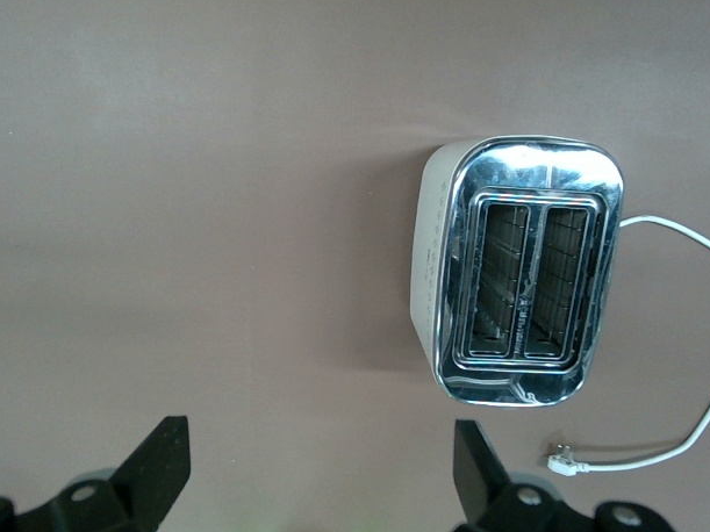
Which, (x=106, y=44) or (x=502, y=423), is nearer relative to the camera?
(x=106, y=44)

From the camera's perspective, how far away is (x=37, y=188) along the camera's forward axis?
541mm

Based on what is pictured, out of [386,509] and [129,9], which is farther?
[386,509]

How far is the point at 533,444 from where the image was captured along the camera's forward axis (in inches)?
25.43

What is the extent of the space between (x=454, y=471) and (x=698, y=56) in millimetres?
611

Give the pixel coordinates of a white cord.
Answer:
(667,457)

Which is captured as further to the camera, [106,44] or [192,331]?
[192,331]

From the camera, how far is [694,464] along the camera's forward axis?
0.660 metres

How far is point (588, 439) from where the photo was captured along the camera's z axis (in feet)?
2.120

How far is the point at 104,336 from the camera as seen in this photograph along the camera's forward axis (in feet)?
1.931

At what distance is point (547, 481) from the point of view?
66.2 cm

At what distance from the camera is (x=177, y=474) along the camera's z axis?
0.144m

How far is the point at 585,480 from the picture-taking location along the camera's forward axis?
26.09 inches

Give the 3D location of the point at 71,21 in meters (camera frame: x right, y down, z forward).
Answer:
(-0.318, -0.275, 0.499)

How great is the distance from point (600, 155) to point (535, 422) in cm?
41.5

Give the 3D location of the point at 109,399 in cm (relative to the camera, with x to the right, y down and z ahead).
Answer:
(-33.6, 18.2, 61.1)

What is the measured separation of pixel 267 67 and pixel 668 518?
2.830 feet

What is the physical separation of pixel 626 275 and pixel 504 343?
11.09 inches
